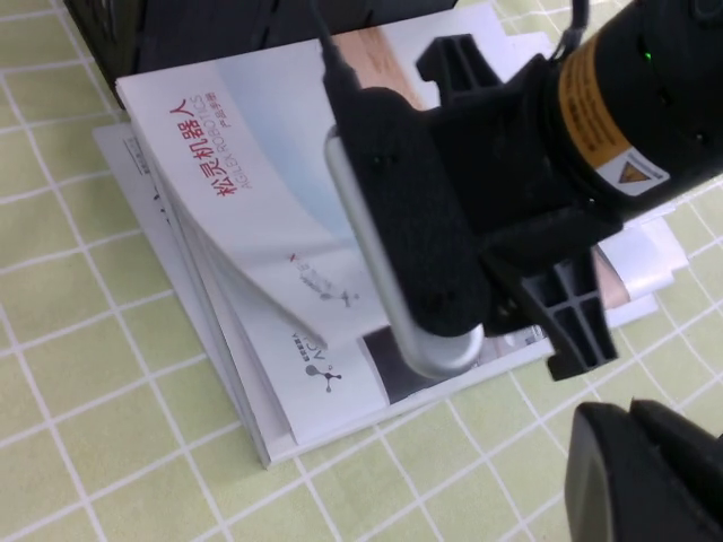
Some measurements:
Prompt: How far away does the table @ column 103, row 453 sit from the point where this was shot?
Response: The camera is 332 millimetres from the table @ column 103, row 453.

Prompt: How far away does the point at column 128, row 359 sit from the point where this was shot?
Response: The camera is 354 millimetres from the point at column 128, row 359.

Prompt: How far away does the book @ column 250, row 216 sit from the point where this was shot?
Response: The camera is 378 millimetres from the book @ column 250, row 216.

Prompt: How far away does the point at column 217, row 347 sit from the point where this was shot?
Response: The camera is 372 millimetres from the point at column 217, row 347.

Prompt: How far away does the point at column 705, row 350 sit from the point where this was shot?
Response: The camera is 500 millimetres from the point at column 705, row 350.

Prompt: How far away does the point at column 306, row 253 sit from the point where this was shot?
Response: The camera is 377 millimetres from the point at column 306, row 253.

